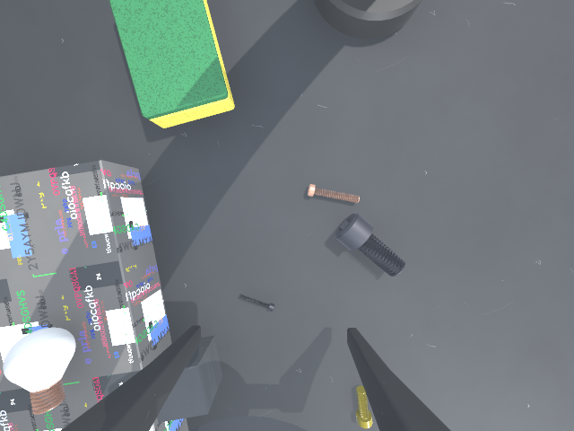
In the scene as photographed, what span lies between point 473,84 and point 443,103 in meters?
0.027

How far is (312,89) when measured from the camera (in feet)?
0.576

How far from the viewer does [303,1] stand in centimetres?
17.2

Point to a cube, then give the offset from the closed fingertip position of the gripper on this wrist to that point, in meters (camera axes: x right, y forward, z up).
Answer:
(195, 384), offset (-0.053, -0.006, -0.031)

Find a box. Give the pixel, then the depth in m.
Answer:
(79, 284), 0.146 m

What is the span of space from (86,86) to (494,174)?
0.331 meters

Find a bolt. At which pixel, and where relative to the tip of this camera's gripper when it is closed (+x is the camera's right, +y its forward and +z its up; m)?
(257, 302), offset (-0.014, 0.022, 0.014)

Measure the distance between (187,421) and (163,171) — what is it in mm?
211

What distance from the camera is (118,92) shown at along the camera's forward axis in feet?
0.578

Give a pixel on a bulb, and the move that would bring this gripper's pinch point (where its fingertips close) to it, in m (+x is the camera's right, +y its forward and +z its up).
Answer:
(41, 365), offset (-0.126, -0.034, 0.000)

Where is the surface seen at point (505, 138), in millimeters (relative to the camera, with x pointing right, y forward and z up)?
(173, 177, 61)

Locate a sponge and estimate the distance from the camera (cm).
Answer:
[173, 59], 15.0 cm

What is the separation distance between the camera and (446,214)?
180 millimetres

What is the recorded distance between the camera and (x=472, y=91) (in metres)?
0.175

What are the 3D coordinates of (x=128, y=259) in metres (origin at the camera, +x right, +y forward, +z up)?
(-0.108, 0.153, -0.030)

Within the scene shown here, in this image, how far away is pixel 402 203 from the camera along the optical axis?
180 millimetres

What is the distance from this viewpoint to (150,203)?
18.1 cm

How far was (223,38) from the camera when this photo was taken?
174mm

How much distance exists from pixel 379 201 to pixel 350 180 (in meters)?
0.029
